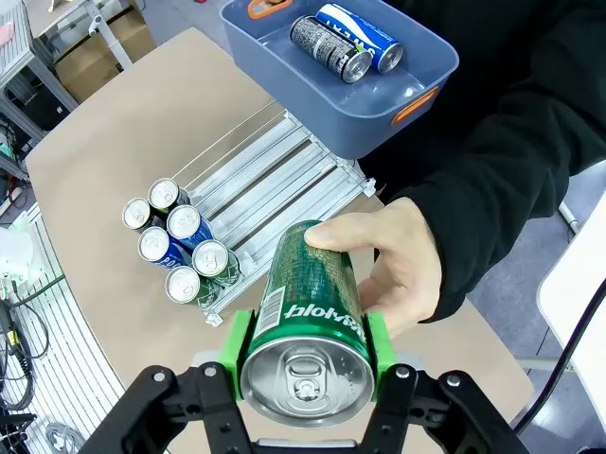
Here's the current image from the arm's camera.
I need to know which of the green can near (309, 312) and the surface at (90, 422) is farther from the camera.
The surface at (90, 422).
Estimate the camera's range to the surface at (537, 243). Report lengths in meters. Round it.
1.51 m.
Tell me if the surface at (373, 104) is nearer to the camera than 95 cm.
Yep.
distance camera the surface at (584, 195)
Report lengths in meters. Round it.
1.54 m.
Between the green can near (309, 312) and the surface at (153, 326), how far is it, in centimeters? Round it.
52 cm.
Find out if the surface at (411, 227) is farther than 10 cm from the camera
Yep.
